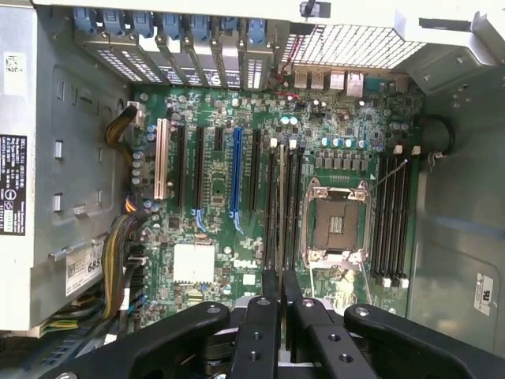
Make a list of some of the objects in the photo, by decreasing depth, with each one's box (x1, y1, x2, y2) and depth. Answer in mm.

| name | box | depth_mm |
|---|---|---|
| black memory slot | [371, 157, 387, 276] | 350 |
| black memory slot | [384, 157, 399, 275] | 349 |
| black memory slot | [284, 148, 305, 270] | 348 |
| black memory slot | [388, 158, 405, 276] | 347 |
| black memory slot | [396, 161, 413, 276] | 345 |
| black memory slot | [281, 149, 295, 257] | 345 |
| black memory slot | [263, 149, 276, 269] | 345 |
| black memory slot | [380, 158, 395, 275] | 345 |
| green motherboard | [131, 77, 424, 325] | 341 |
| black memory slot | [249, 129, 261, 212] | 334 |
| blue expansion slot | [230, 127, 244, 235] | 333 |
| black memory slot | [214, 127, 224, 151] | 332 |
| black memory slot | [178, 126, 186, 208] | 330 |
| black memory slot | [194, 126, 204, 209] | 329 |
| black cable bundle | [419, 114, 456, 159] | 326 |
| black cable bundle | [118, 261, 140, 338] | 319 |
| black cable bundle | [104, 105, 137, 165] | 269 |
| black cable bundle | [51, 298, 103, 321] | 267 |
| black cable bundle | [103, 210, 148, 319] | 263 |

